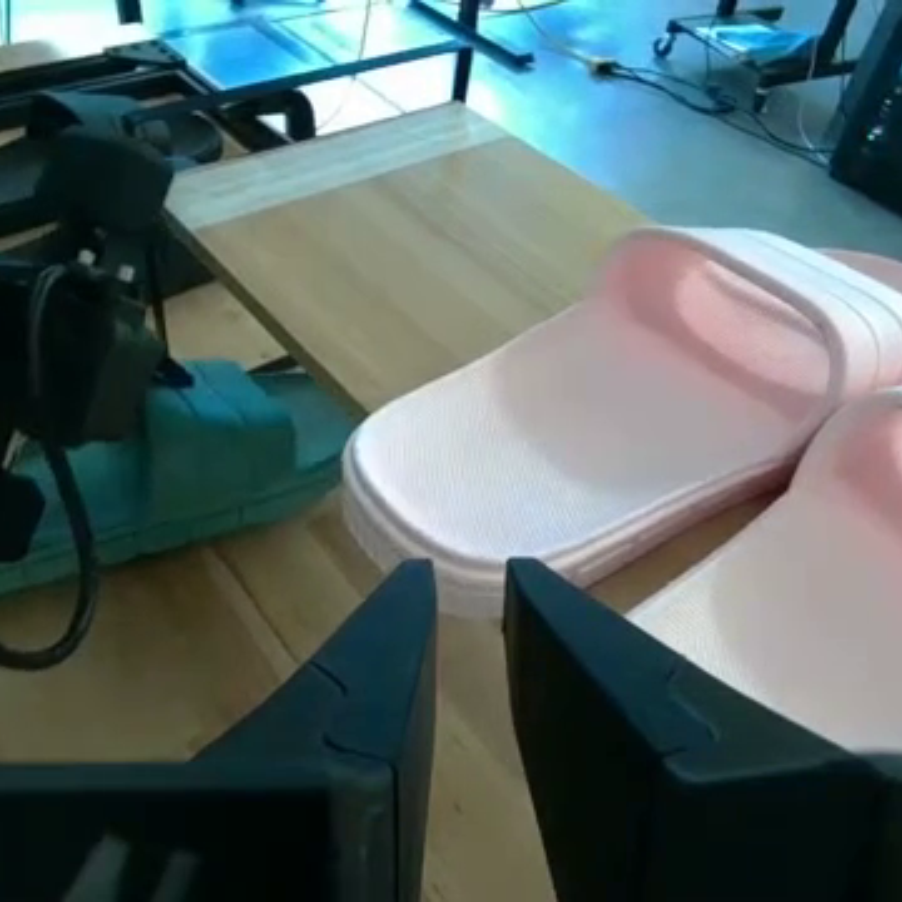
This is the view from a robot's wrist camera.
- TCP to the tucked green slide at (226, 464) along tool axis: 0.271 meters
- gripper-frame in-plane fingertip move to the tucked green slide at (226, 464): left: 0.097 meters / down: 0.087 meters
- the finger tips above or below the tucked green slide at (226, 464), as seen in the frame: below
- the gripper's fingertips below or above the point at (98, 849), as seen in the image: above
